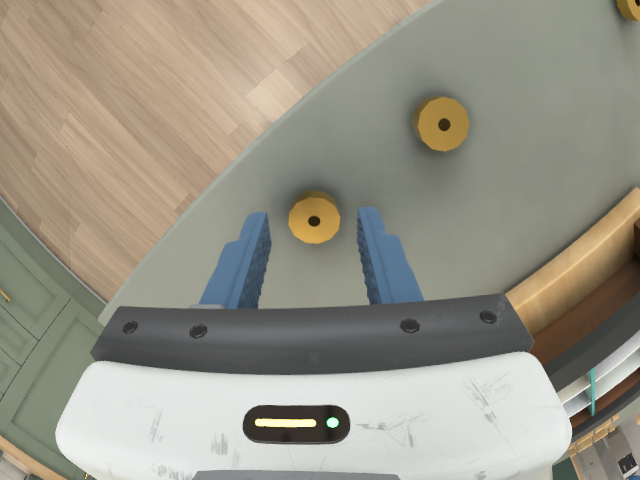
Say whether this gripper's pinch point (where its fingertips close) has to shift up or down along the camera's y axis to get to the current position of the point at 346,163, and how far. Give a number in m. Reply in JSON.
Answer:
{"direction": "up", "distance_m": 0.034}

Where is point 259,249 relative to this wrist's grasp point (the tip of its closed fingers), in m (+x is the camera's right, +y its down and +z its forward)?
(-0.022, 0.011, -0.030)

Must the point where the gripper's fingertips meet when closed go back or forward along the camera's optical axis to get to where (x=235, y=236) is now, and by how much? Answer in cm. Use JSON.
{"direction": "forward", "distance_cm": 2.7}

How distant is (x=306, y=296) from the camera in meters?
0.215

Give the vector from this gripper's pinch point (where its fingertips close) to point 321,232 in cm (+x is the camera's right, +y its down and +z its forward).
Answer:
(0.4, 0.3, 0.9)

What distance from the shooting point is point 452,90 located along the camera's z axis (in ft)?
0.478

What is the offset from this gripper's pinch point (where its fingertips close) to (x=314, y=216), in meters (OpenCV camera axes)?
(0.000, -0.006, 0.018)

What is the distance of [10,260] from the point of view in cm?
91.3

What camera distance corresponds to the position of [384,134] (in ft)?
0.523

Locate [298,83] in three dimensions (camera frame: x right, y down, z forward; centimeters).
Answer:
(-6.4, -46.7, 86.8)

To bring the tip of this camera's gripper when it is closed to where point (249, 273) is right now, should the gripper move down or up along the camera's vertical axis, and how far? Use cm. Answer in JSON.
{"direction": "down", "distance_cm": 2.0}

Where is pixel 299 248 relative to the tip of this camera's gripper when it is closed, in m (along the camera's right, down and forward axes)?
(-0.009, 0.012, 0.031)

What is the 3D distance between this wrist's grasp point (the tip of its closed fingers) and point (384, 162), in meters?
0.052

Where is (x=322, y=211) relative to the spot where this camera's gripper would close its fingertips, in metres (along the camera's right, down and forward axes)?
(0.005, -0.008, 0.002)

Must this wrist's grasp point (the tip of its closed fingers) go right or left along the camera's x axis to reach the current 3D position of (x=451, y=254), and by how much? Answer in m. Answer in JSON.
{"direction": "right", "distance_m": 0.090}

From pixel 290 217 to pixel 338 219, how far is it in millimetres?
25

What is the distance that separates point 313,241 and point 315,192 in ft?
0.089

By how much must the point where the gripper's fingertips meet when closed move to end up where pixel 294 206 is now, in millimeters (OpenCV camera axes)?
(-10, -10, 1)

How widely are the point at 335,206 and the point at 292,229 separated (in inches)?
1.04

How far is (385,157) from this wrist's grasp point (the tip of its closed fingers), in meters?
0.054
